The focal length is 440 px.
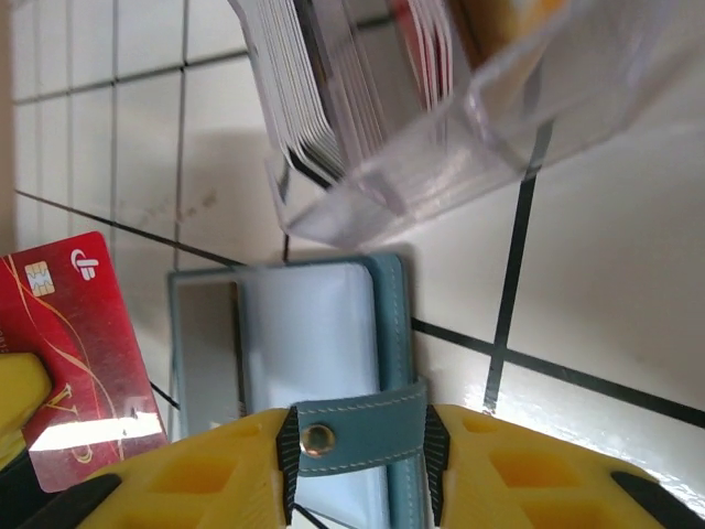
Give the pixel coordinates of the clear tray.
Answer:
(364,193)

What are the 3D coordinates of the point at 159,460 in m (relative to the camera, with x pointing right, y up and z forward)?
(-0.031, -0.030, 0.068)

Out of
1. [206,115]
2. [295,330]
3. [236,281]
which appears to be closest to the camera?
[295,330]

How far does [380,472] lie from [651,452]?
8.0 centimetres

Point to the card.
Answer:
[77,342]

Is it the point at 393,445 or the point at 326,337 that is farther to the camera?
the point at 326,337

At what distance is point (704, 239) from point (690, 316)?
18mm

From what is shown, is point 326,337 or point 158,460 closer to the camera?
point 158,460

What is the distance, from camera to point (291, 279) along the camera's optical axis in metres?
0.18

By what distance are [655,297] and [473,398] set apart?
0.191ft

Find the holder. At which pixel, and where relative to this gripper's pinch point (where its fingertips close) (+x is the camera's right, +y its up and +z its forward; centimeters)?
(320, 364), offset (-1.4, -0.2, 7.4)

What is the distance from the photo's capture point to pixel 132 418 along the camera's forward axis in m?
0.15

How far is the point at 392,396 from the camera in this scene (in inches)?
5.00

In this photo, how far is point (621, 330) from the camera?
107mm

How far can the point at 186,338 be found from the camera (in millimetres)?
231

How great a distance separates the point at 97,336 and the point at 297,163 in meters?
0.10

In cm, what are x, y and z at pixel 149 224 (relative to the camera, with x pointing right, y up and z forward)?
(-13.1, 2.9, 28.0)

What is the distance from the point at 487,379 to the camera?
13.1 cm

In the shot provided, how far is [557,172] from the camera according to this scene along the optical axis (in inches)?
4.50

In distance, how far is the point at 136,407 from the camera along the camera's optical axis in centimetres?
14.9
